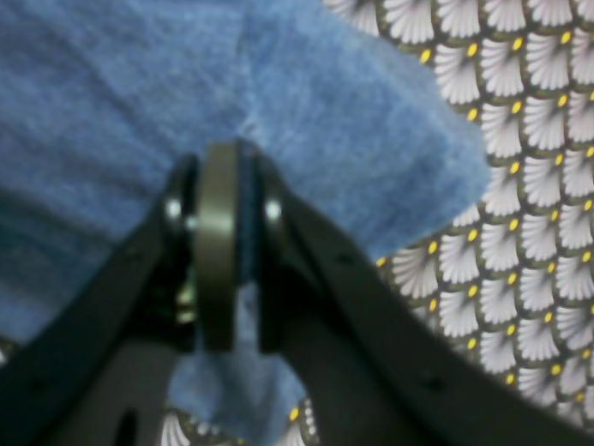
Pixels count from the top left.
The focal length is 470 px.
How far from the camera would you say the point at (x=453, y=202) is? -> 6.1 inches
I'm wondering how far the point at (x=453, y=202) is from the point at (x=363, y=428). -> 4.0 inches
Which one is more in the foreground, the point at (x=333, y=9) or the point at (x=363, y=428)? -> The point at (x=363, y=428)
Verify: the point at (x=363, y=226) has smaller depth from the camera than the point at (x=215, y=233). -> No
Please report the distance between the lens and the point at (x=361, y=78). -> 5.6 inches
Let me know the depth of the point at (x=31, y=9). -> 4.5 inches
